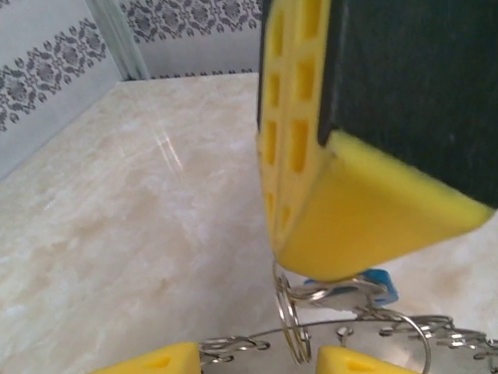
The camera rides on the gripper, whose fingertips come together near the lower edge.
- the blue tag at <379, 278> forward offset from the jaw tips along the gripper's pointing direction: 14 mm
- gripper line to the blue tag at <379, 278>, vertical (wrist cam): up: 15 mm
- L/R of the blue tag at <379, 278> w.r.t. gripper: right
